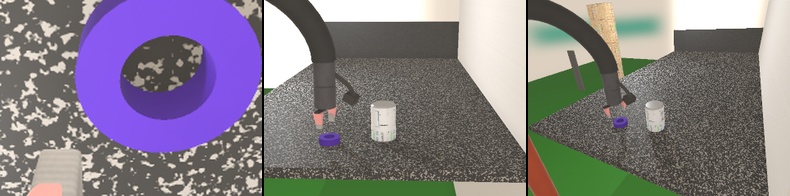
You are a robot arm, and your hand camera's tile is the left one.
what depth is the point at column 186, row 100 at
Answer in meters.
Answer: 0.134 m
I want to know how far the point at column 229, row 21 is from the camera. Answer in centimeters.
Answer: 11.0 cm
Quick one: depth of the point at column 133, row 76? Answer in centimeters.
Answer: 14.0 cm
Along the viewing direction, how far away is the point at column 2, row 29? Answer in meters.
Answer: 0.126 m
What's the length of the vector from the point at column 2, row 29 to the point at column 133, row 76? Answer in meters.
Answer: 0.052 m
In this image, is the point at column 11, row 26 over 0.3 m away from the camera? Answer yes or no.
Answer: no
